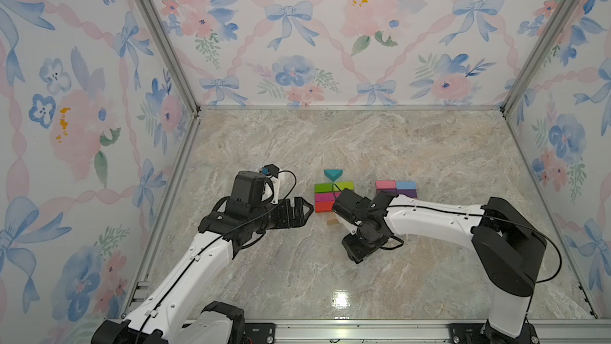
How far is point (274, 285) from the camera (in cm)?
83.8
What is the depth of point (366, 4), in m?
0.958
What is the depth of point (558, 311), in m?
0.804
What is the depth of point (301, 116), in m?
1.210
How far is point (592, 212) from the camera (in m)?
0.848
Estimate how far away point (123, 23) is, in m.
0.866
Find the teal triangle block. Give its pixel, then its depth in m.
(332, 175), 1.023 m
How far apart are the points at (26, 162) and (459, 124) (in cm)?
117.4
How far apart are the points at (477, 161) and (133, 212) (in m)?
1.062
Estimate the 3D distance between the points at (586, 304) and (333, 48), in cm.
98.3
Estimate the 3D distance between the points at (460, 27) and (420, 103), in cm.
32.1
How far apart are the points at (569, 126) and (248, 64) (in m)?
1.020
